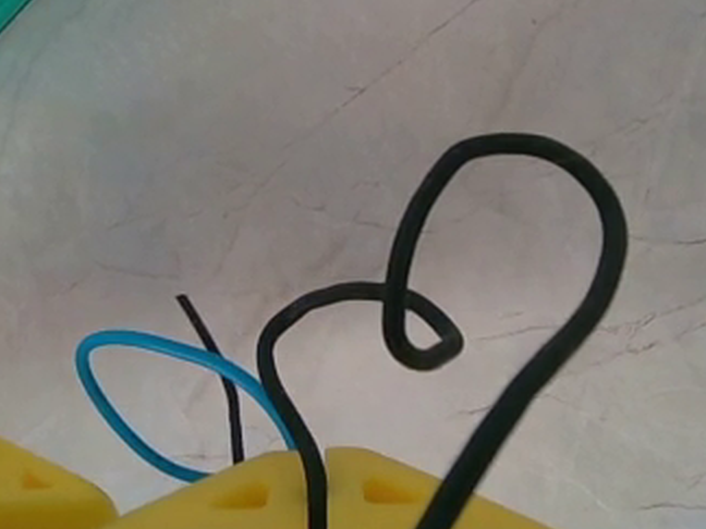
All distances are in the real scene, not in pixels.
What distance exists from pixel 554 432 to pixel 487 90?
0.09 metres

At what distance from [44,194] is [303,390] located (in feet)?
0.63

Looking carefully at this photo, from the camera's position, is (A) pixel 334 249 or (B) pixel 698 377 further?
(A) pixel 334 249

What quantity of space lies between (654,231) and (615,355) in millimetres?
31

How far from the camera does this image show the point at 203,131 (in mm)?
313

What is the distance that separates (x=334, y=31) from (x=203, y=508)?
21.0 cm

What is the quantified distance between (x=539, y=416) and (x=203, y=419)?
5.53 inches

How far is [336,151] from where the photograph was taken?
0.27m

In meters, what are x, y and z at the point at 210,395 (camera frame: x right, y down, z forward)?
(-0.052, 0.047, 0.313)

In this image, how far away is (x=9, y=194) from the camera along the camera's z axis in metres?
0.43

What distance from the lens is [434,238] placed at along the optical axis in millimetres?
241

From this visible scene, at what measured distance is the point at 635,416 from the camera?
0.668 ft

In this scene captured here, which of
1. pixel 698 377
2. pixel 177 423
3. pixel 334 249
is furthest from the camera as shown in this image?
pixel 177 423

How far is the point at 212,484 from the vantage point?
0.08 metres

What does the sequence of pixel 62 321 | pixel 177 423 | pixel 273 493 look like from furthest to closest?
1. pixel 62 321
2. pixel 177 423
3. pixel 273 493

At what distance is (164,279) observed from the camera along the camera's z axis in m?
0.33

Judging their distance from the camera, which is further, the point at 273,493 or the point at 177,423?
the point at 177,423

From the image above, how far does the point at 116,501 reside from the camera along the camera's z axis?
0.36 meters

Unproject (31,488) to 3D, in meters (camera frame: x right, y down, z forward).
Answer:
(-0.053, 0.037, 0.143)

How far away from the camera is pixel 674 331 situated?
19.6cm

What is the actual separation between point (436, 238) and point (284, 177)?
6.6cm

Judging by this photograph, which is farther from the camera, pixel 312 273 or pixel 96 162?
pixel 96 162

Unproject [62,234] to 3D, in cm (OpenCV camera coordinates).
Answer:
(-13.4, -1.4, 38.9)
